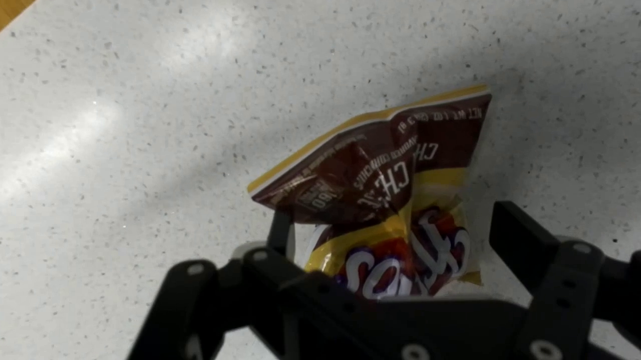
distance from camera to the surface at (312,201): 17 cm.
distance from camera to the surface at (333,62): 20 cm.
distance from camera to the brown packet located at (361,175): 16 cm.
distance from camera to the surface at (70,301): 26 cm.
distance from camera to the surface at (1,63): 21 cm.
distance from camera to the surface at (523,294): 23 cm.
